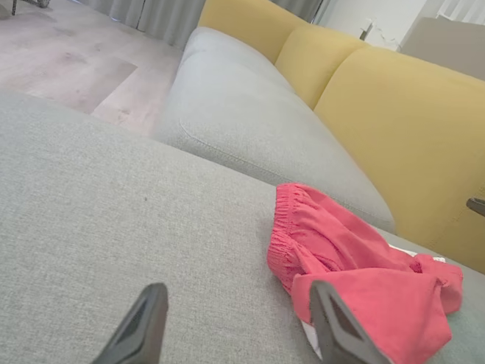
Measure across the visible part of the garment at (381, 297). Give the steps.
Real size ≈ 17.8 cm
Opposite edges: (271, 237), (450, 335)
Apparent size = √((450 − 271)² + (335 − 237)²) = 204 px
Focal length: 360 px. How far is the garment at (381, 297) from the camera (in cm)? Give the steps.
Distance = focal length × real size ÷ apparent size = 360 × 17.8 ÷ 204 = 31.4 cm
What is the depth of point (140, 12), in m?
2.96
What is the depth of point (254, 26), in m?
2.38
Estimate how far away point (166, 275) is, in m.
0.27
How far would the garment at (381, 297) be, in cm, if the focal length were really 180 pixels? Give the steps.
Distance = focal length × real size ÷ apparent size = 180 × 17.8 ÷ 204 = 15.7 cm
